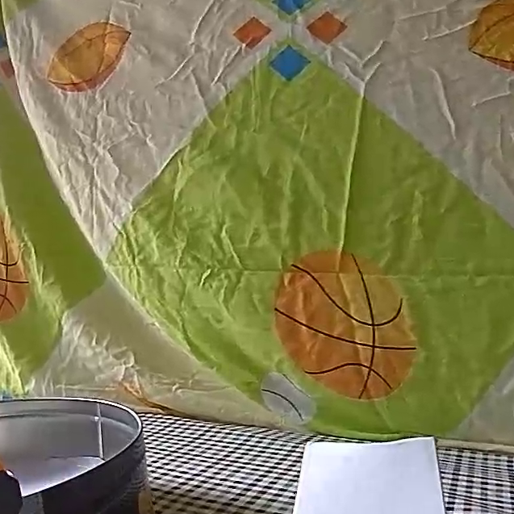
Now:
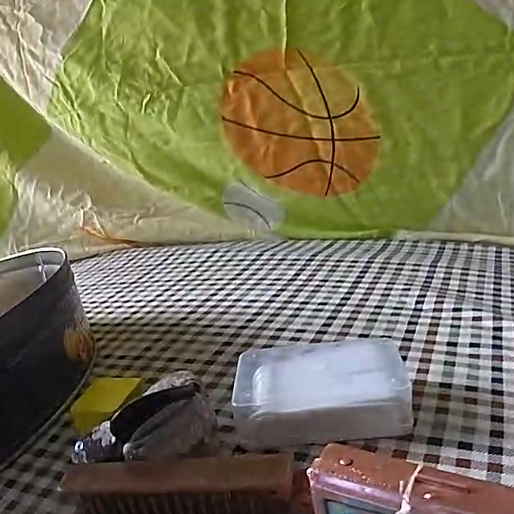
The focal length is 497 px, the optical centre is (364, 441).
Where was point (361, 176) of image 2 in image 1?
[394, 383]
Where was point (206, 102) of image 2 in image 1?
[262, 289]
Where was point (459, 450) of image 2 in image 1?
out of view
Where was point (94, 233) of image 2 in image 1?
[131, 391]
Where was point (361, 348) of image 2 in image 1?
out of view
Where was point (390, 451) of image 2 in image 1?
out of view
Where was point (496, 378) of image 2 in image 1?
out of view
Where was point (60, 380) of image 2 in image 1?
out of view
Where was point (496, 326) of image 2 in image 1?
out of view
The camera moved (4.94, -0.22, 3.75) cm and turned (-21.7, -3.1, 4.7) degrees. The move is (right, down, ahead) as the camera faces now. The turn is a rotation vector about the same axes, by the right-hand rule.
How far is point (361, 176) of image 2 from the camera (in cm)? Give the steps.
Same point in image 1: (394, 383)
Lens distortion: too large to triangulate
Depth ~ 43.0 cm
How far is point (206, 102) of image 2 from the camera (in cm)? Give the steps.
Same point in image 1: (262, 289)
Lens distortion: too large to triangulate
Depth ~ 38.6 cm
